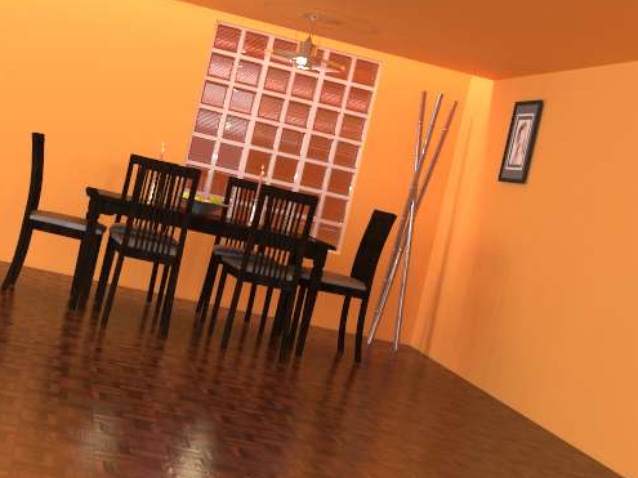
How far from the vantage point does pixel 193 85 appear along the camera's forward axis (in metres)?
6.93

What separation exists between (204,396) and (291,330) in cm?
172

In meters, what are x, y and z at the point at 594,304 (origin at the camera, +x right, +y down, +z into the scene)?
(1.21, 0.28, 5.09)

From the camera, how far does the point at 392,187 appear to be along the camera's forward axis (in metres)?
7.25

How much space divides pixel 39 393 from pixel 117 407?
253mm

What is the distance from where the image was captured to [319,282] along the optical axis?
5754 millimetres

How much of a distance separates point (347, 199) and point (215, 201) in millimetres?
1485

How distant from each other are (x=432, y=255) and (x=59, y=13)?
2760 millimetres

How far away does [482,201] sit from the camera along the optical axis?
6.66 m

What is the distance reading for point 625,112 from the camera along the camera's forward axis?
203 inches

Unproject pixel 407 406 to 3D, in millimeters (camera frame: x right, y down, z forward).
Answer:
(384, 724, 5028)

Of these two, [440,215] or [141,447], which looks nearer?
[141,447]

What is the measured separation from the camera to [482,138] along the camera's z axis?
6.87 m

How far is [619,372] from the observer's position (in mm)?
4764

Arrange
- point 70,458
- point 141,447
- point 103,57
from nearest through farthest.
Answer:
point 70,458 → point 141,447 → point 103,57

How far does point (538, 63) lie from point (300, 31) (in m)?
1.47

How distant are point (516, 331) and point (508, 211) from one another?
0.74 m

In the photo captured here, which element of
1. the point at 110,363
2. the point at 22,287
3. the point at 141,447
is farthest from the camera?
the point at 22,287

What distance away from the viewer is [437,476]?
3805mm

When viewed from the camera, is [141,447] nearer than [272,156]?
Yes

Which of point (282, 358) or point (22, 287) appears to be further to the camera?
point (22, 287)

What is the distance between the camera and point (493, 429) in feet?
16.2

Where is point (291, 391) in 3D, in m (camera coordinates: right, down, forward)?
(-0.11, 0.62, 4.73)
